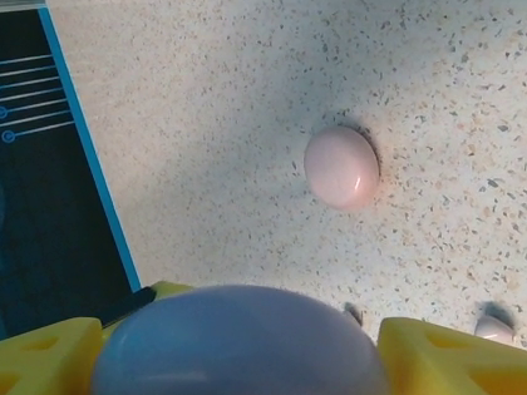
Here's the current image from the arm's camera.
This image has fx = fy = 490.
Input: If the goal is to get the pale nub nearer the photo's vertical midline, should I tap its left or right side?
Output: right
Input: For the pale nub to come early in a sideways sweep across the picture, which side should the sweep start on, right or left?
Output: right
